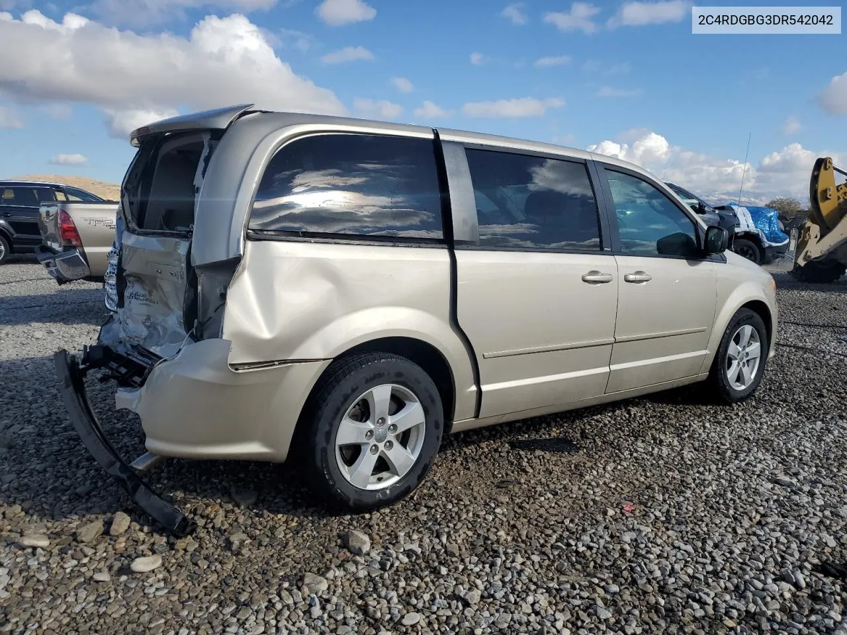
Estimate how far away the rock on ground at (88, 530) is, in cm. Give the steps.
Edges: (76, 539), (103, 525)
Real span ≈ 13.4 cm
Span in pixels = √((103 − 76)² + (539 − 525)²) = 30 px
Focal length ≈ 660 px
Distance = focal length × real span / span in pixels = 660 × 13.4 / 30 = 294.8 cm
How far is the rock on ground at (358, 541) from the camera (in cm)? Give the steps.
Edges: (344, 542), (371, 542)
Real span ≈ 11.8 cm
Span in pixels = 371 − 344 = 27 px
Distance = focal length × real span / span in pixels = 660 × 11.8 / 27 = 288.4 cm
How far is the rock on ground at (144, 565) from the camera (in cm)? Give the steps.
Edges: (129, 567), (162, 561)
Real span ≈ 13.4 cm
Span in pixels = √((162 − 129)² + (567 − 561)²) = 34 px
Distance = focal length × real span / span in pixels = 660 × 13.4 / 34 = 260.1 cm
